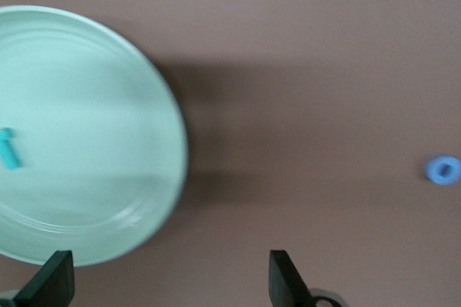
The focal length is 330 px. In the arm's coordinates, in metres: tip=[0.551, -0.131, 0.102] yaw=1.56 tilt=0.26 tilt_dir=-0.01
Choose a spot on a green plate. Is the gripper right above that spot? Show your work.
Green plate: at (87, 204)
Where the gripper would land: (178, 178)
Offset right in the picture ≈ -0.077 m
Offset up in the picture ≈ -0.033 m
Picture right, in the arm's axes = (cos(yaw), sin(yaw)) = (cos(1.56), sin(1.56)) = (0.011, 1.000)
Picture up, in the arm's axes = (-sin(yaw), cos(yaw)) = (-1.000, 0.011)
Move = offset right * picture right + offset up * picture up = -0.077 * (0.011, 1.000) + (-0.033) * (-1.000, 0.011) = (0.032, -0.077) m
New position = tip + move = (0.551, -0.131) + (0.032, -0.077) = (0.583, -0.208) m
Length of the move = sqrt(0.032^2 + (-0.077)^2) = 0.083 m
Lined up (within 0.02 m)? 0.083 >= 0.02, so no
